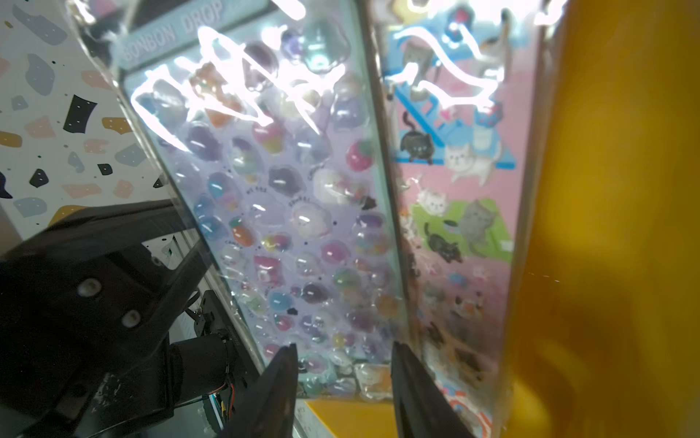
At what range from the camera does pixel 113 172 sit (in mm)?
431

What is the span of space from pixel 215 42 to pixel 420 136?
0.063 metres

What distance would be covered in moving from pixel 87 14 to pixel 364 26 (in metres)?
0.078

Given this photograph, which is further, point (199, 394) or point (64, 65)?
point (64, 65)

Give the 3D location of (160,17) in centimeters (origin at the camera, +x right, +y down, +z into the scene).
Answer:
(-5.1, -5.2, 6.7)

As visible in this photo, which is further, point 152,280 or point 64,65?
point 64,65

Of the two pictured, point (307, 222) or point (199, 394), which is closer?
point (307, 222)

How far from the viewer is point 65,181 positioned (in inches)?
15.67

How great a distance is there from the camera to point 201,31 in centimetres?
6.8

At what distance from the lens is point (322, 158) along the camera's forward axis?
0.271 feet

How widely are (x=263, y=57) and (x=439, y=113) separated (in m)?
0.051

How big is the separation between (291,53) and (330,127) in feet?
0.070

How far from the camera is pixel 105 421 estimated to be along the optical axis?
8.06 inches

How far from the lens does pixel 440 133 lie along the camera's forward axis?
0.227ft

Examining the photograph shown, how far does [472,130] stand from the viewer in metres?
0.066

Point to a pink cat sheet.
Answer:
(466, 190)

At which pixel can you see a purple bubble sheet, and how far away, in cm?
(288, 190), 8.9 cm

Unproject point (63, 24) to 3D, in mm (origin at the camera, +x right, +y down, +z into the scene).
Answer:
(-386, -248, 335)

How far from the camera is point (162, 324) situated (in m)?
0.113
